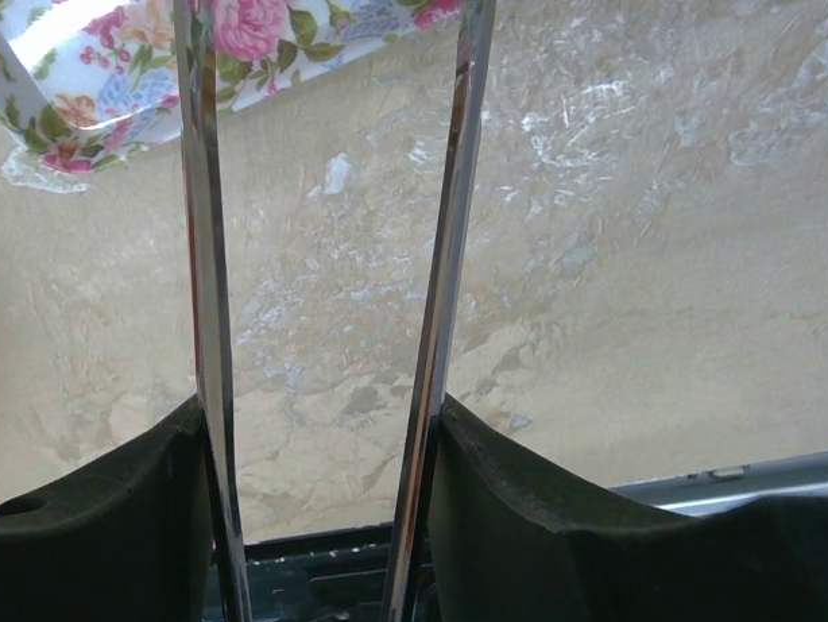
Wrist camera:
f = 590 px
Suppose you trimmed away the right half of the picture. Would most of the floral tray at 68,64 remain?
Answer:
yes
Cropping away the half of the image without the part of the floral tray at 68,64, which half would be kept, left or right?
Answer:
left
